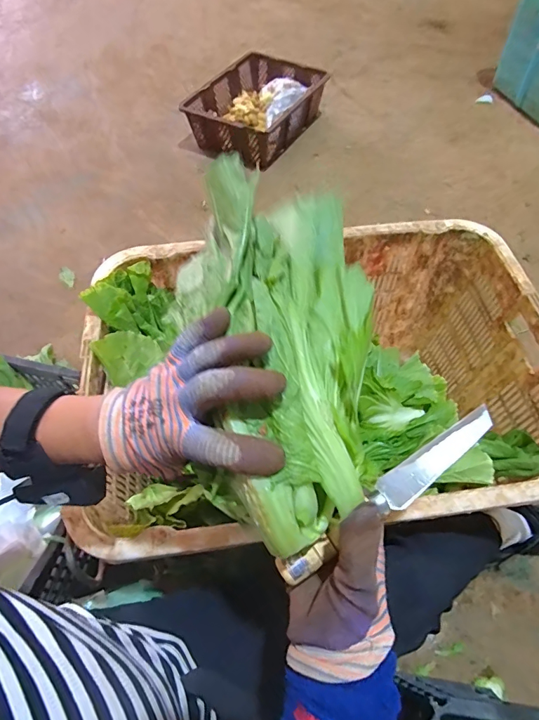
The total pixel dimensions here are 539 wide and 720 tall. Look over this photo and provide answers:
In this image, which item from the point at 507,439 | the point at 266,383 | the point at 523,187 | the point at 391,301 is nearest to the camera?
the point at 266,383

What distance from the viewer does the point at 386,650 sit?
0.256m

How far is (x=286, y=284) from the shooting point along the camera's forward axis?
32.5cm

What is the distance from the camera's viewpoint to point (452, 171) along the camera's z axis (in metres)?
1.429

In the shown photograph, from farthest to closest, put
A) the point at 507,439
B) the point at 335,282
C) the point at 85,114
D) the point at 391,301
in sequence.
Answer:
the point at 85,114 → the point at 391,301 → the point at 507,439 → the point at 335,282

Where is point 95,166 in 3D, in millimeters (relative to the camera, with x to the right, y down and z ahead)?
(-630, -701, 1505)

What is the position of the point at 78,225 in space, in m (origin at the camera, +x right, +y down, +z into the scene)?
(-0.580, -0.407, 1.254)

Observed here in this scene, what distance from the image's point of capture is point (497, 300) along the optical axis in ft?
2.267

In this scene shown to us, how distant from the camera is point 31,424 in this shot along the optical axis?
0.303 meters

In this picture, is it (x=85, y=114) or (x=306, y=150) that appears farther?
(x=85, y=114)

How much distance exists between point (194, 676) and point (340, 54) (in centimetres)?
222.1

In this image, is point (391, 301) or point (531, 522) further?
point (391, 301)

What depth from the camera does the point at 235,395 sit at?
0.253 metres

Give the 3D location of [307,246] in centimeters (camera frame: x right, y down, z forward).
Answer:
(3.3, -9.8, 35.7)

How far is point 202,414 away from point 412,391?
1.777ft

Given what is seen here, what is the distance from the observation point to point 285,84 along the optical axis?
4.677 feet

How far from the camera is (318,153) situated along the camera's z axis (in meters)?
1.449

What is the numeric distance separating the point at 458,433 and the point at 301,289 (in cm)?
17.1

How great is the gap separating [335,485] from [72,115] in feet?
6.393

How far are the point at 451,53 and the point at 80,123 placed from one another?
1.635 m

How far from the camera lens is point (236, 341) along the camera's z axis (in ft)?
0.872

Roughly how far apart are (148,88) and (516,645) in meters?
2.119

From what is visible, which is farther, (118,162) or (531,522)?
(118,162)
